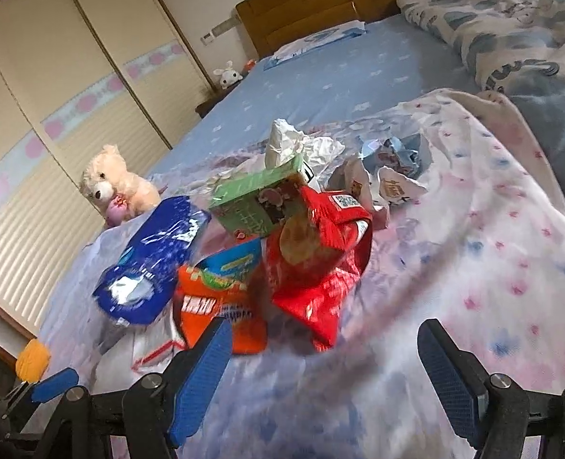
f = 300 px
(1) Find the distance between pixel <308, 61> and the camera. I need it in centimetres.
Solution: 121.3
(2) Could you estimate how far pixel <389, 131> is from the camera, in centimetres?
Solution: 26.2
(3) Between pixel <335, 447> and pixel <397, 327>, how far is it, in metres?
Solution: 0.065
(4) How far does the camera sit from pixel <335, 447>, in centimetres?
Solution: 10.1
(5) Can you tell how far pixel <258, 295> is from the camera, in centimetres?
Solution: 18.4
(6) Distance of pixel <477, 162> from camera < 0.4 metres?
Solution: Yep.
